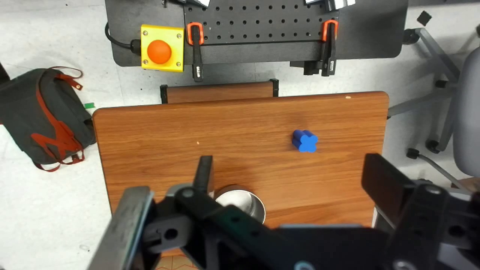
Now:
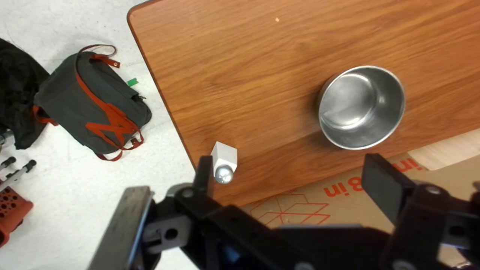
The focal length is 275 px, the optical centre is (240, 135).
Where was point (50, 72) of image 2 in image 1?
[11, 77]
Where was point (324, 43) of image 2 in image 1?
[226, 164]
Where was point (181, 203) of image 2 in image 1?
on the gripper
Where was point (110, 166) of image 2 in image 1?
[44, 174]
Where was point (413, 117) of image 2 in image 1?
[277, 222]
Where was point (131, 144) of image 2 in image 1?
[71, 160]
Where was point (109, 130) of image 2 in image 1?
[53, 143]
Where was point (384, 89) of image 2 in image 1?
[255, 205]
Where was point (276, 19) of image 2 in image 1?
[197, 142]
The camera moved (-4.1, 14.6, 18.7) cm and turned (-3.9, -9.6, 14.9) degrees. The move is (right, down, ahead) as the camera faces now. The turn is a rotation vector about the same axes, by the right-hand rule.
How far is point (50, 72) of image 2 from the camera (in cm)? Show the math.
In image 1: (11, 77)
Lens distortion: small
With the camera's turn undone = (11, 77) rotated by (3.9, 9.6, -14.9) degrees = (70, 114)
Shift in y = 114 - 72 = 42 px
Pixels from centre = 114 - 135 = -21 px
Depth = (focal length · move down - pixels from centre · move ahead) / shift = (275 · 14.6 - (-21) · 18.7) / 42 = (4015 - (-392.7)) / 42 = 4407.7 / 42 = 104.9 cm
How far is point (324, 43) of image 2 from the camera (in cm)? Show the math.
In image 1: (226, 164)
Lens distortion: small
With the camera's turn undone = (226, 164) rotated by (3.9, 9.6, -14.9) degrees = (277, 142)
Shift in y = 142 - 43 = 99 px
Pixels from centre = 142 - 135 = 7 px
Depth = (focal length · move down - pixels from centre · move ahead) / shift = (275 · 14.6 - 7 · 18.7) / 99 = (4015 - 130.9) / 99 = 3884.1 / 99 = 39.2 cm
